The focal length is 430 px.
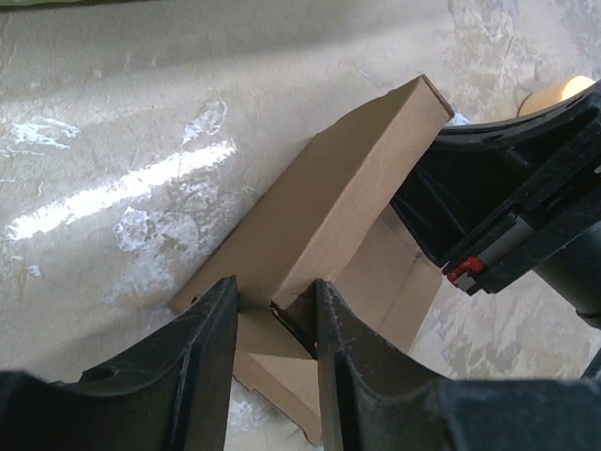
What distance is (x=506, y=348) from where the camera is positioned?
1.114 ft

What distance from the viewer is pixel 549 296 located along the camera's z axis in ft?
1.246

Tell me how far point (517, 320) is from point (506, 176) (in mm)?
215

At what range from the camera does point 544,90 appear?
1.214 ft

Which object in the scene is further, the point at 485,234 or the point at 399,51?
the point at 399,51

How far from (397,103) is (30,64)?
16.0 cm

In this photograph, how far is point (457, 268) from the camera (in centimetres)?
20.1

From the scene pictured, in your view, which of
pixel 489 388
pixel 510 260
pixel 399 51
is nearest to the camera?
pixel 489 388

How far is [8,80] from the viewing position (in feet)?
0.574

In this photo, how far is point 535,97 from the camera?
0.371 meters

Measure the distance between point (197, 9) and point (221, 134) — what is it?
6.8 centimetres

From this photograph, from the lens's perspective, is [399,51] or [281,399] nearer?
[281,399]

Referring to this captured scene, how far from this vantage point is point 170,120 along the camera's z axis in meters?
0.210

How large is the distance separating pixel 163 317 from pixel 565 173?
18.0 centimetres

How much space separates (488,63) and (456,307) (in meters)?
0.209

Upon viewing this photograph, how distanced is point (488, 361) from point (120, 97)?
30.7cm

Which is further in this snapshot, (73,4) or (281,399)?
(281,399)

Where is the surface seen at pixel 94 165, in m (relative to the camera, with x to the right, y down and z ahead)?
(-0.092, -0.027, 0.190)

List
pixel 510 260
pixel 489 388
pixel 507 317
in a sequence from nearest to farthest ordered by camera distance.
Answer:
pixel 489 388 → pixel 510 260 → pixel 507 317

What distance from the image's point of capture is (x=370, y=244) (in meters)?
0.264

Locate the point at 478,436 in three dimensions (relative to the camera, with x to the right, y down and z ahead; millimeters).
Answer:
(13, 15, 31)

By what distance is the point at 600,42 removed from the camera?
483 millimetres

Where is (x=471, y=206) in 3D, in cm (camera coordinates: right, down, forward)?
(8.0, -0.9, 20.0)
